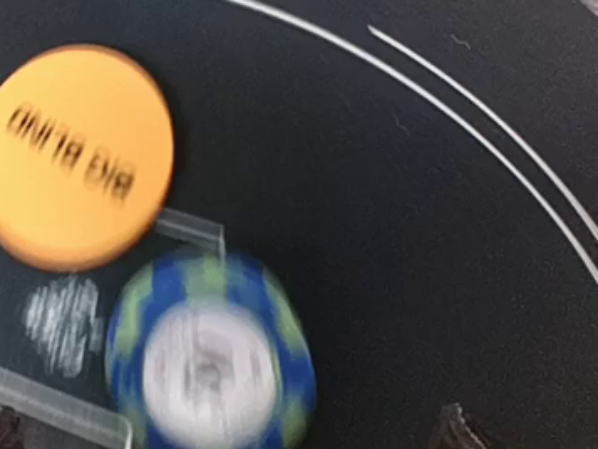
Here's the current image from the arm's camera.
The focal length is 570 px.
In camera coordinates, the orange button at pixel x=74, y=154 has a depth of 12 cm.
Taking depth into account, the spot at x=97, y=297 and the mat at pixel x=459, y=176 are 9 cm apart.
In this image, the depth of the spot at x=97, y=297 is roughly 12 cm.
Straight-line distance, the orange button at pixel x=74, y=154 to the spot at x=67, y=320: 4 cm.
